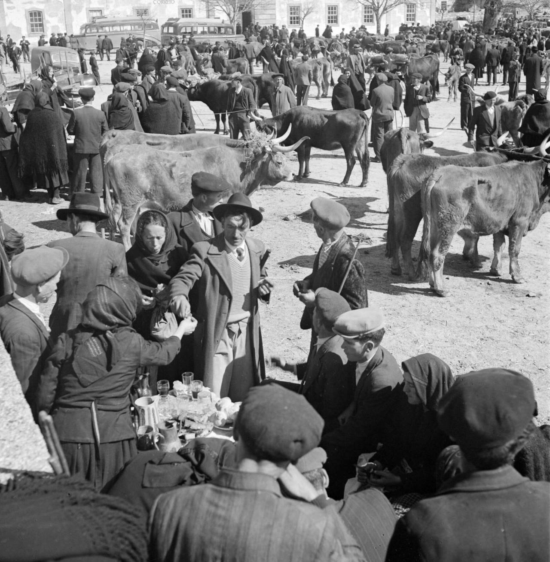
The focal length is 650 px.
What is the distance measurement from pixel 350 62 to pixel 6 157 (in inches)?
463

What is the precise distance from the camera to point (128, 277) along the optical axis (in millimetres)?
3512

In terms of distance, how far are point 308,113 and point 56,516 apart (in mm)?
11788

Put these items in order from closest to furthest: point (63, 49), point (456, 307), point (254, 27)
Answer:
point (456, 307), point (63, 49), point (254, 27)

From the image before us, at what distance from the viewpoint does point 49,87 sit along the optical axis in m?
11.8

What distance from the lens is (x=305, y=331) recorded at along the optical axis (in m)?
6.75

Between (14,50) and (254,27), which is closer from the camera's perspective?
(14,50)

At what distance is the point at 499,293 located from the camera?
7629 mm

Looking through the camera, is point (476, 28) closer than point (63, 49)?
No

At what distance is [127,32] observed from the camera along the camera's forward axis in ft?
125

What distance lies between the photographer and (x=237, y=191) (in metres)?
8.51

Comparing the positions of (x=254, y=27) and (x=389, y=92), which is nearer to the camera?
(x=389, y=92)

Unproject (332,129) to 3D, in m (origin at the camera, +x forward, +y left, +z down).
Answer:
(12.44, -1.10, -2.91)

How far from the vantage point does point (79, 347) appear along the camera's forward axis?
10.0 feet

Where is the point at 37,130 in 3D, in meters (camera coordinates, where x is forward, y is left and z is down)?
(10.75, 3.94, -2.50)

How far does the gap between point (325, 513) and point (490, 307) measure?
581 centimetres

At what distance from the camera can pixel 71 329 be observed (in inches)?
127

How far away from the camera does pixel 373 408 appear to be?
3277 mm

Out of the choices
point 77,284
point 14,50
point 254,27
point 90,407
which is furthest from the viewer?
point 254,27

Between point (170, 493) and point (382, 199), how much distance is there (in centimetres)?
987

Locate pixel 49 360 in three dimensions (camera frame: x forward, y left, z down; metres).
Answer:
(3.12, 1.08, 0.38)

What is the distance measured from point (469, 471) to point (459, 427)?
0.14 meters

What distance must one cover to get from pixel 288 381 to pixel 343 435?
2.28 m
